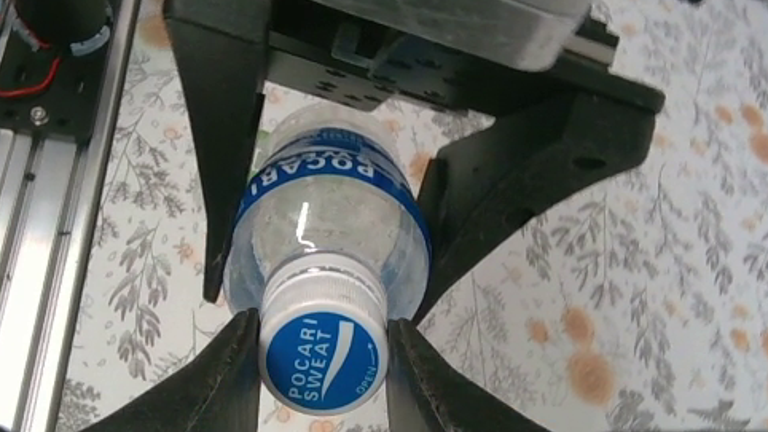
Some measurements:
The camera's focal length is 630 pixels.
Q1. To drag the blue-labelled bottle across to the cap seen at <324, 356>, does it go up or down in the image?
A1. down

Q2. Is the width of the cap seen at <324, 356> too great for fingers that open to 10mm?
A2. Yes.

